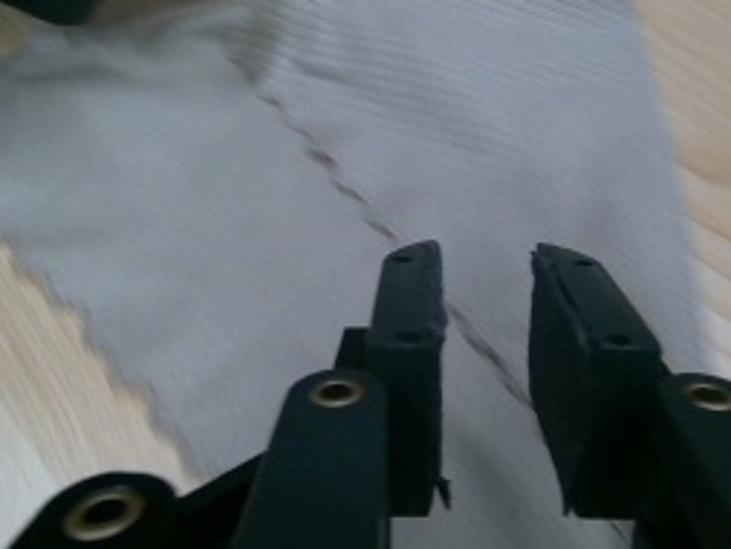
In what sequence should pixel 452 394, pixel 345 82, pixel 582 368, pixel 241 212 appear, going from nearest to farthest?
pixel 582 368
pixel 452 394
pixel 241 212
pixel 345 82

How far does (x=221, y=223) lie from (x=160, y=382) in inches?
1.67

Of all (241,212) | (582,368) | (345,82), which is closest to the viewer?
(582,368)

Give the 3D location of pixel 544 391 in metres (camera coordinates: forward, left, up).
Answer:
(0.087, -0.025, -0.017)

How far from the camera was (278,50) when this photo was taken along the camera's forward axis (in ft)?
0.634

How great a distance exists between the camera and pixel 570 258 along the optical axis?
0.091 meters

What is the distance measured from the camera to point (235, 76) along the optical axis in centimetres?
18.8

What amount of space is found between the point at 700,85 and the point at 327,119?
0.361ft

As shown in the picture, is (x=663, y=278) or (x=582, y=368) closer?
(x=582, y=368)

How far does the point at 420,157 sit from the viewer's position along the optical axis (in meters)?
0.168

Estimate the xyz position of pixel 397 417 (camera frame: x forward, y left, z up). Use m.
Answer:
(0.075, -0.004, -0.017)

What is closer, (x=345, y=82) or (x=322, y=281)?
(x=322, y=281)

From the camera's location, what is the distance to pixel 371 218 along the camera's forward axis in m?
0.159

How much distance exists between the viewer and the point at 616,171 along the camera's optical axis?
0.162 m

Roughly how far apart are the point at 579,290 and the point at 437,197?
83 millimetres

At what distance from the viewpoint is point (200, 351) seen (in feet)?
0.477

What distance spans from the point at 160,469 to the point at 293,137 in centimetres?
9.1

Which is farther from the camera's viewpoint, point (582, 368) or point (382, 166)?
point (382, 166)

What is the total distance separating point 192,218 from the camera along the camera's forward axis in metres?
0.164

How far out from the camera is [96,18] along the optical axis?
0.671ft

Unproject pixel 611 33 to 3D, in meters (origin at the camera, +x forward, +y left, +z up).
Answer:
(0.189, -0.077, 0.076)

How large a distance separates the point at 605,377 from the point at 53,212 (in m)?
0.147
